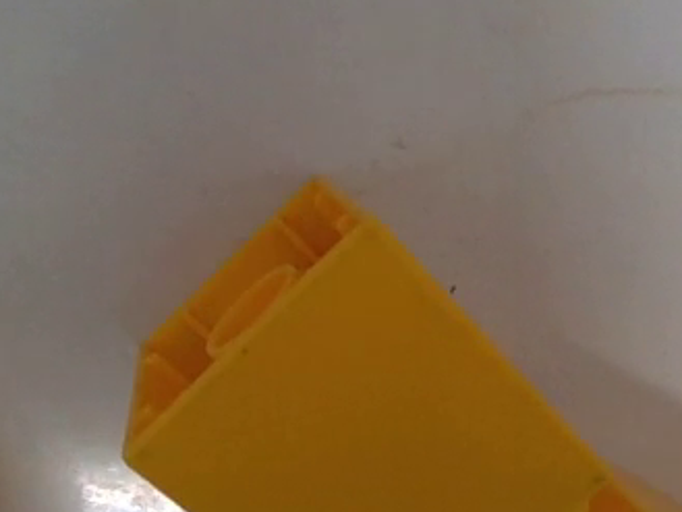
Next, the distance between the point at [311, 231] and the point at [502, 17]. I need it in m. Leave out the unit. 0.035
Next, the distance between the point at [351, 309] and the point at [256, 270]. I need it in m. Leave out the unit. 0.026
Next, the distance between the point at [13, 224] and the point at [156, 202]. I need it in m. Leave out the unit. 0.017
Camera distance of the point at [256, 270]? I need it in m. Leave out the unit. 0.097
